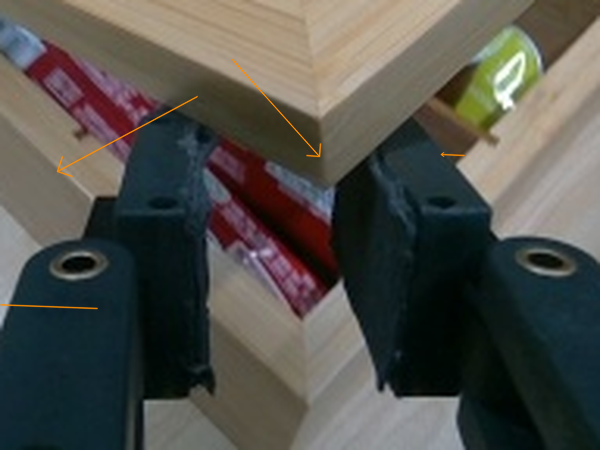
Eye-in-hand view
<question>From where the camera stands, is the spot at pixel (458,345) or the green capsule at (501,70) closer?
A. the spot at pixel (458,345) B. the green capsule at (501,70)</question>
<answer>A. the spot at pixel (458,345)</answer>
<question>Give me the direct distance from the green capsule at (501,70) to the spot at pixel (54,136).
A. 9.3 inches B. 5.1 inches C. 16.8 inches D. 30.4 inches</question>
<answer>B. 5.1 inches</answer>
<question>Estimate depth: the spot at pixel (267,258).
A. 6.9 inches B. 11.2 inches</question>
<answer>A. 6.9 inches</answer>
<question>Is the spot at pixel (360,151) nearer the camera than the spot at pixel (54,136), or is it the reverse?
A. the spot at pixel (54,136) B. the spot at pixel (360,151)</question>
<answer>B. the spot at pixel (360,151)</answer>
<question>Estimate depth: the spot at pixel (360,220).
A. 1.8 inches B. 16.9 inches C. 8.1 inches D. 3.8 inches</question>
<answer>D. 3.8 inches</answer>
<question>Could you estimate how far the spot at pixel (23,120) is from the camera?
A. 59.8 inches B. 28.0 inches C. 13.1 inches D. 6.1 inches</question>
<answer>D. 6.1 inches</answer>
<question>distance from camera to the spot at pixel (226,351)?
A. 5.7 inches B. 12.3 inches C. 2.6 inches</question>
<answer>A. 5.7 inches</answer>
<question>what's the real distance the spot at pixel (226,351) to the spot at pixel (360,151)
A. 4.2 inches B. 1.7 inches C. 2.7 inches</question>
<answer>C. 2.7 inches</answer>
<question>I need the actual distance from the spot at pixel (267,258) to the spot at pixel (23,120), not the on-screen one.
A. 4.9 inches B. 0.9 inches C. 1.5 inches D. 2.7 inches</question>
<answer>D. 2.7 inches</answer>
